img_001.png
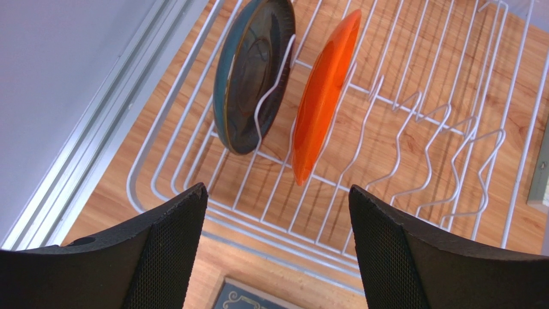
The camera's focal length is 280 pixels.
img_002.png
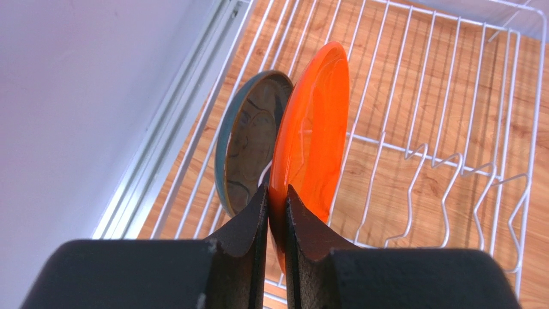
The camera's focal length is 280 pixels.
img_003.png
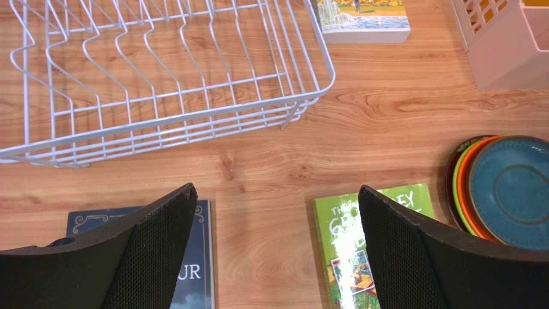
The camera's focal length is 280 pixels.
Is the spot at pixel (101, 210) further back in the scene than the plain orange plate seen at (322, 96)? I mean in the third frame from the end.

Yep.

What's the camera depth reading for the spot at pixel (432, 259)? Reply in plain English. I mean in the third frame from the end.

6.7 cm from the camera.

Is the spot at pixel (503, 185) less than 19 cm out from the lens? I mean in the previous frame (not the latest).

Nope.

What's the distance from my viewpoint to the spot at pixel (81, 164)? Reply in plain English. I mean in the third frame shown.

Around 31.1 cm.

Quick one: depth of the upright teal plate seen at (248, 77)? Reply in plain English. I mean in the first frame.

The upright teal plate seen at (248, 77) sits about 23.0 cm away.

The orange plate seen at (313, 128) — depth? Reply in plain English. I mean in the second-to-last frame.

The depth is 18.3 cm.

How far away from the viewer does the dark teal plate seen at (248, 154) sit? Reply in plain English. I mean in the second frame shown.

It's about 23.7 cm away.

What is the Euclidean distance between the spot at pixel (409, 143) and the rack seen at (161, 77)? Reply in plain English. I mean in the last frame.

Estimated: 33.4 cm.

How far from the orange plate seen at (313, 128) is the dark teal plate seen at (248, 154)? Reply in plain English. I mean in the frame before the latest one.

The distance is about 7.4 cm.

